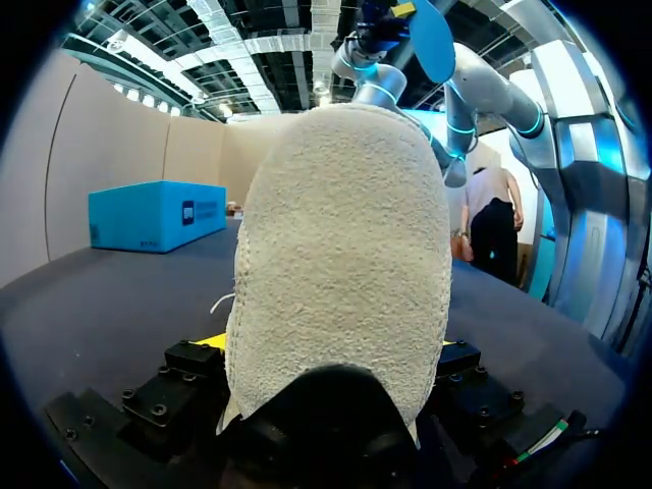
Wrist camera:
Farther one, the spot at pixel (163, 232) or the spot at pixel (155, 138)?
spot at pixel (155, 138)
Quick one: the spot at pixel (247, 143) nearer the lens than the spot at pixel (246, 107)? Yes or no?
yes
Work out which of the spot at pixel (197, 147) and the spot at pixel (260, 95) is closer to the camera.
spot at pixel (197, 147)
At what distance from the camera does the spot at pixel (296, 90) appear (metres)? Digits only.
4.68
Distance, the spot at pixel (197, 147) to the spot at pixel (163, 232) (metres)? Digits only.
2.37
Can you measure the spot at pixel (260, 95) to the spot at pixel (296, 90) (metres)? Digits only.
1.03
